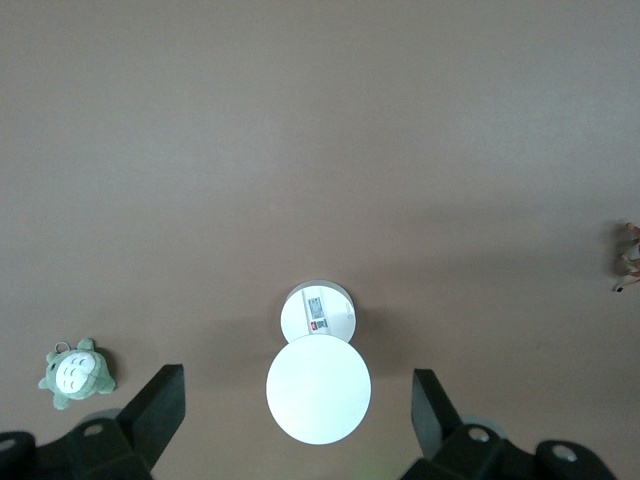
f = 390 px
> Who is nearer to the camera, pixel <85, 441> or pixel <404, 27>?
[A] pixel <85, 441>
[B] pixel <404, 27>
[A]
> pixel <382, 37> further than 10 in from cam
[A] No
[B] Yes
[B]
> Tell me the distance between the camera and pixel <509, 291>.
[A] 35.9 in
[B] 75.2 in
[C] 24.8 in
[D] 51.9 in
[C]
> Estimate how far from the lens pixel <262, 337> is.
[A] 12.4 in
[B] 25.5 in
[C] 52.1 in
[D] 106.7 in
[B]
> How far back from the lens is pixel <506, 264>?
[A] 24.5 in
[B] 11.9 in
[A]
